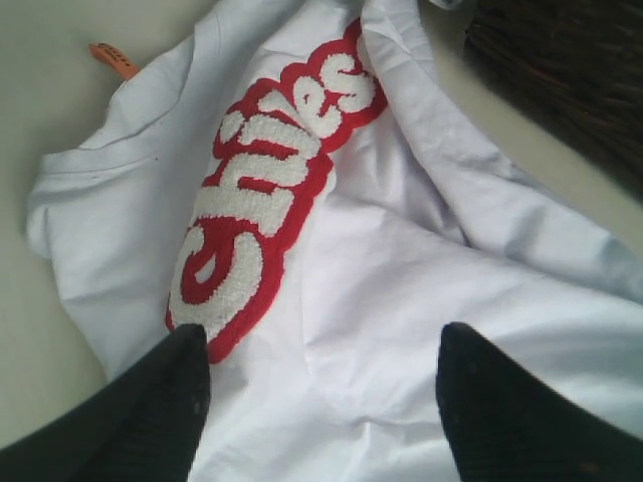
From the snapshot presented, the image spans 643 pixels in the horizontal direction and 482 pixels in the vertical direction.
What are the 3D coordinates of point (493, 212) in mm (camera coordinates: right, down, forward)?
(83, -4, 237)

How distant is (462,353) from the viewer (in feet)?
0.33

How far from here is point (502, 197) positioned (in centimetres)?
23.7

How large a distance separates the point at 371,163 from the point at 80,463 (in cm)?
21.3

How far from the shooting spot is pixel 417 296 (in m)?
0.22

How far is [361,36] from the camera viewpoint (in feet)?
0.88

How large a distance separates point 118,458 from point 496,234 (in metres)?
0.20

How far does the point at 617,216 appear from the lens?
32.1cm

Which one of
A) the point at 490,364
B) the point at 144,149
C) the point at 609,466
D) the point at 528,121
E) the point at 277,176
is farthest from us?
the point at 528,121

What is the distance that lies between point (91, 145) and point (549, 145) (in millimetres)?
289

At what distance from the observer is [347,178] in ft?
0.85

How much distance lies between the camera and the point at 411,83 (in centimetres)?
24.6

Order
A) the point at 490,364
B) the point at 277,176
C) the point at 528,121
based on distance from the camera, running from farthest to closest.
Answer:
the point at 528,121, the point at 277,176, the point at 490,364

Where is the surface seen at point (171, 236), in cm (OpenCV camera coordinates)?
(-7.3, 0.7, 24.3)

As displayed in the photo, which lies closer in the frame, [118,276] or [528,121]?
[118,276]

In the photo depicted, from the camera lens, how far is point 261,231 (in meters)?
0.18

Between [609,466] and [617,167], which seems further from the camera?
[617,167]

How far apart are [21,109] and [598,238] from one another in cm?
34.7

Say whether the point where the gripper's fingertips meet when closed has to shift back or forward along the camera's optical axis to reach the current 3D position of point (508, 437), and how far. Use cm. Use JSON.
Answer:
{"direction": "back", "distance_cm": 3.9}

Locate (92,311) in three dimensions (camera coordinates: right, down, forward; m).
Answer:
(-0.105, 0.042, 0.231)

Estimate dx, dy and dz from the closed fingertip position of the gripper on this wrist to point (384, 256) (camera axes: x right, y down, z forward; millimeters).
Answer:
(29, -17, 114)

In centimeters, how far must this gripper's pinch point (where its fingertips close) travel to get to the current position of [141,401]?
4.9

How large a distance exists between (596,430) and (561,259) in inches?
6.88

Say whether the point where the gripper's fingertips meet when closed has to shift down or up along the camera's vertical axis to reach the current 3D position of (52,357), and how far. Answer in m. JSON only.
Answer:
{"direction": "down", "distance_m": 0.043}

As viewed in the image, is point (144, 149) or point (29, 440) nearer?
point (29, 440)

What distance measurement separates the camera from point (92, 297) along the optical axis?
233mm

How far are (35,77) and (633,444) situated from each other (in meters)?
0.38
